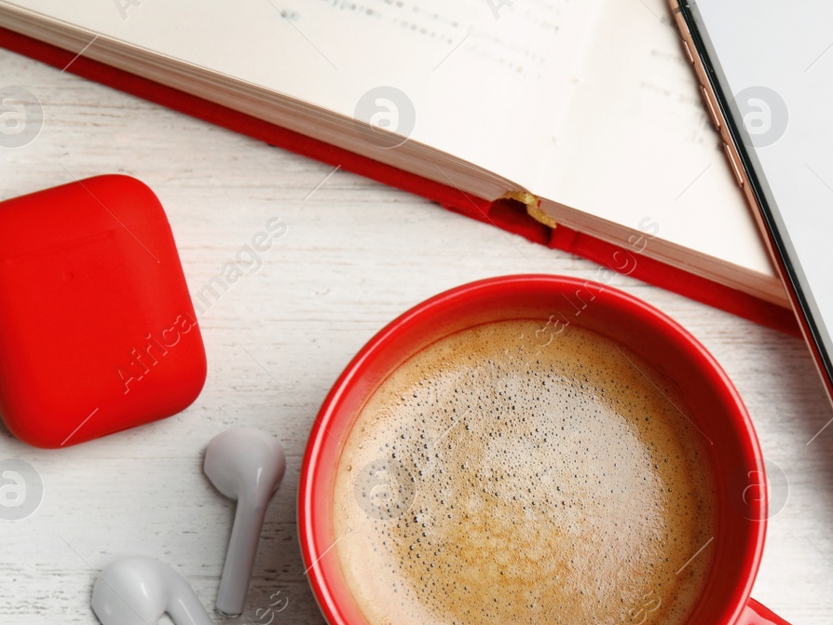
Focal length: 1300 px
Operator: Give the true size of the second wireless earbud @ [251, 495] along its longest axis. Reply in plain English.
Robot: Around 3.9 centimeters long.
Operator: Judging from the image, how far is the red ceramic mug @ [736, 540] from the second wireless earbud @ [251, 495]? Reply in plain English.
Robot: Best guess: 10.2 centimeters.
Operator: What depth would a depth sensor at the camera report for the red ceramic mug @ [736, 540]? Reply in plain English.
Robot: Roughly 25.1 centimeters.
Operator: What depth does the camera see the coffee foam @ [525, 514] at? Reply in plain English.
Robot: 25.9 centimeters or so.
